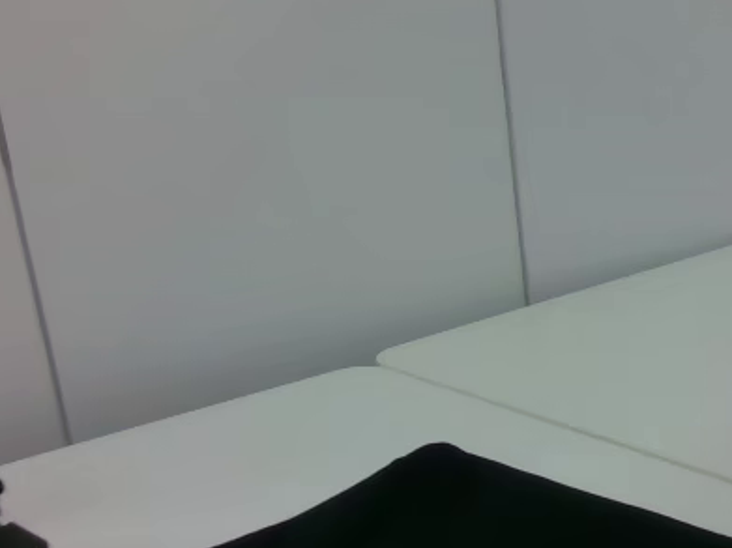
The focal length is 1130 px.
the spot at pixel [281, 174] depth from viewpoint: 0.873 metres.
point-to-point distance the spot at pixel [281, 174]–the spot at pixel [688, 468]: 0.418 metres.
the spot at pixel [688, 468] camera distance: 0.570 metres.
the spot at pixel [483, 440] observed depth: 0.654 metres.
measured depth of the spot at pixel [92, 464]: 0.711 metres.
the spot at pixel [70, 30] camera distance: 0.795 metres.
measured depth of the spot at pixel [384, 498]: 0.572 metres.
